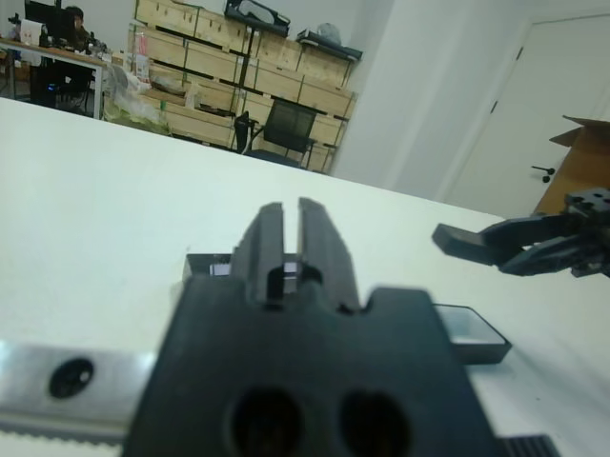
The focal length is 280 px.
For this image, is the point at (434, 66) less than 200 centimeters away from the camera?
No.
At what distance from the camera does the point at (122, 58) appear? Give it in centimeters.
It's roughly 263.7 centimeters from the lens.
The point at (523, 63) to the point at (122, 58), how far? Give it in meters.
Somewhere around 3.636 meters.
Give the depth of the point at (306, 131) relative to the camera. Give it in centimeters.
Somewhere near 260.5 centimeters.
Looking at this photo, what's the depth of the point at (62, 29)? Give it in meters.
Roughly 2.629 meters from the viewpoint.
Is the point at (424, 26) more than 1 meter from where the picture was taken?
Yes.
